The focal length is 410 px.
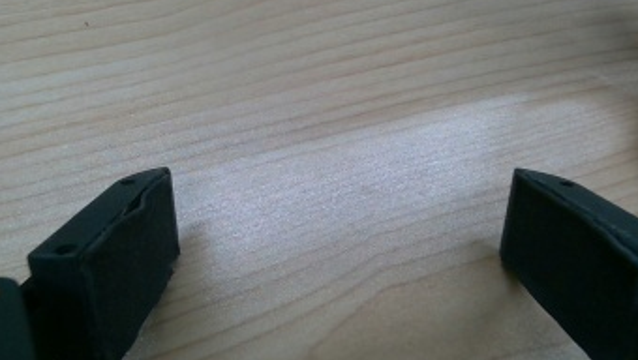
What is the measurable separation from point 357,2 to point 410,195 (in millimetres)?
75

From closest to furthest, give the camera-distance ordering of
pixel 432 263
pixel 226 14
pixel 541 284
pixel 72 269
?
1. pixel 72 269
2. pixel 541 284
3. pixel 432 263
4. pixel 226 14

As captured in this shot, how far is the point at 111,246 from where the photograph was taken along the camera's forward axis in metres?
0.064

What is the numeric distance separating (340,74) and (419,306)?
0.237 ft

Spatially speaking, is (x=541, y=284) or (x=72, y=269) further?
(x=541, y=284)

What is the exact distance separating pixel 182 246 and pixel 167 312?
0.052 feet

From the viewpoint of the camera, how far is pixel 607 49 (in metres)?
0.138

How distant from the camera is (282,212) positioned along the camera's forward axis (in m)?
0.107

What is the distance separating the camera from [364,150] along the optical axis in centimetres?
11.6

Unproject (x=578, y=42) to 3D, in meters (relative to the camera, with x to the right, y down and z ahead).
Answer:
(0.087, -0.047, 0.139)

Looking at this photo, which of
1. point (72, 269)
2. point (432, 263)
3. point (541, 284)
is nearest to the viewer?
point (72, 269)

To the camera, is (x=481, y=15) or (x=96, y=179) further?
(x=481, y=15)

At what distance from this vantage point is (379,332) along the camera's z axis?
0.095 m

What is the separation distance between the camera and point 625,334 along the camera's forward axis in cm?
6.5

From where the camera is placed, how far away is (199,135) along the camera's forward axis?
11.6 centimetres

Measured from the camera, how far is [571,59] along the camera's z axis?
135mm

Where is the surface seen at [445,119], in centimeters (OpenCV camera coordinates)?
(3.7, -1.8, 12.2)

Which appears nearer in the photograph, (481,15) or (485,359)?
(485,359)

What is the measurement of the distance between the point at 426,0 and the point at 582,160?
7.4 cm

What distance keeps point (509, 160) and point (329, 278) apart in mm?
61

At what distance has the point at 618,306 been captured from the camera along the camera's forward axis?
6.5 cm

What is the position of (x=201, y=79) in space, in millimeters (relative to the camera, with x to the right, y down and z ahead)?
(-37, -31, 125)
